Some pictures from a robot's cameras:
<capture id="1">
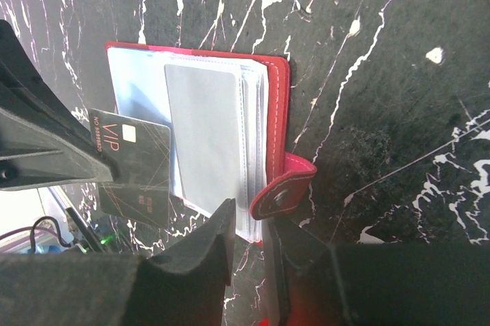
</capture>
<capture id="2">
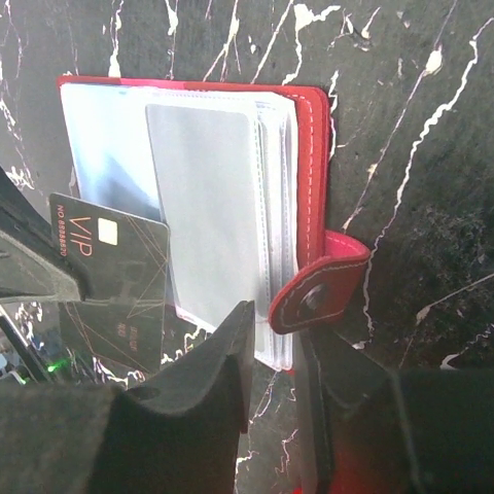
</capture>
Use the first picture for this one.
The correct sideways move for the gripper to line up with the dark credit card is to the left.
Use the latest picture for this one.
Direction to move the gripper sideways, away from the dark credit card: right.
